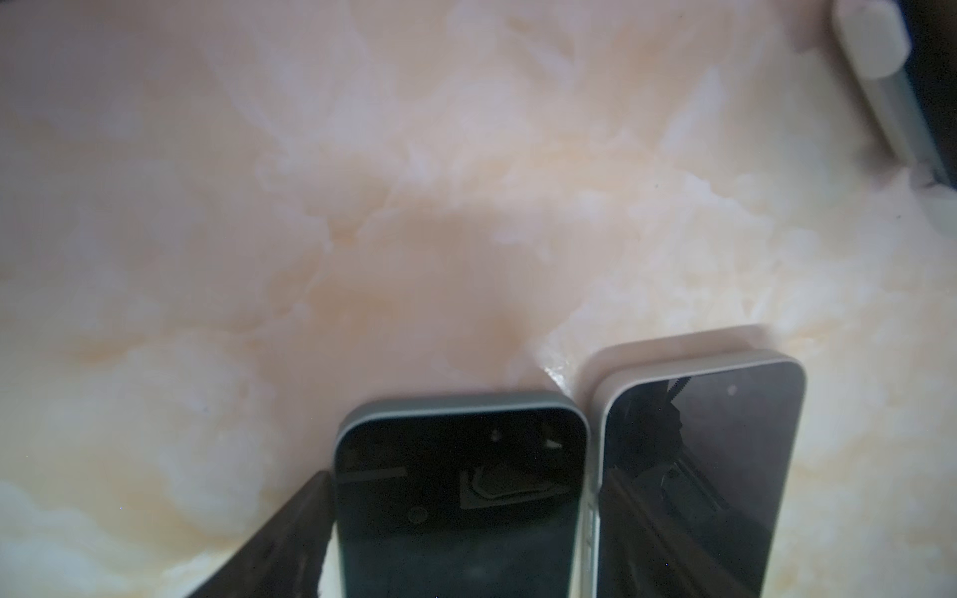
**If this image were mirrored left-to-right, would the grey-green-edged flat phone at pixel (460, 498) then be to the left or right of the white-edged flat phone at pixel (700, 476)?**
Right

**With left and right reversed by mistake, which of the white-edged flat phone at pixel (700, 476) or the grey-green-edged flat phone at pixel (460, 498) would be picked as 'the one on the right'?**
The grey-green-edged flat phone

